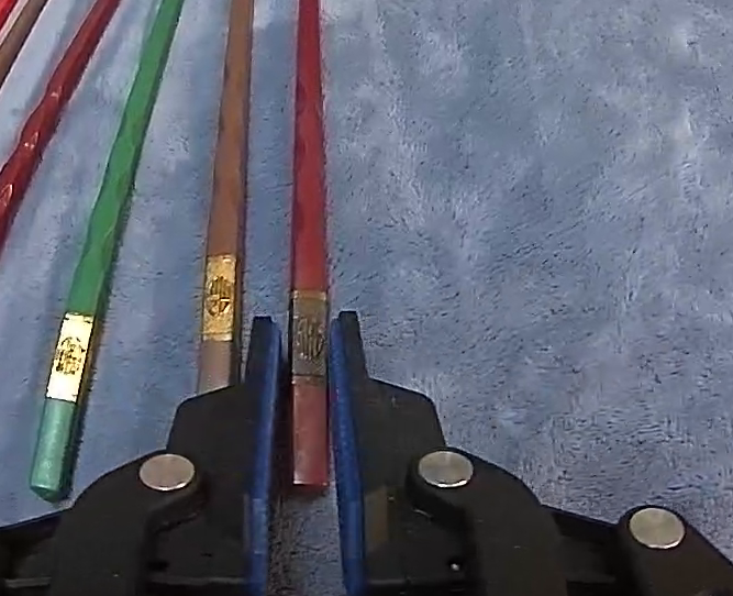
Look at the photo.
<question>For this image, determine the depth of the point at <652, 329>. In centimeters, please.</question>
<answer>The camera is 13.1 cm from the point at <652, 329>.</answer>
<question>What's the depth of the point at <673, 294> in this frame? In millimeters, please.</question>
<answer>134 mm, roughly.</answer>
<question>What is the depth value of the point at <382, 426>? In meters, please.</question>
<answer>Somewhere near 0.095 m.</answer>
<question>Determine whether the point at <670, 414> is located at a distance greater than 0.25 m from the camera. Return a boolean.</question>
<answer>false</answer>
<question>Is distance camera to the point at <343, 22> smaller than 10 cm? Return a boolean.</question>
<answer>false</answer>
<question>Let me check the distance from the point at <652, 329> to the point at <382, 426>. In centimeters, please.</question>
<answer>Just about 6.7 cm.</answer>
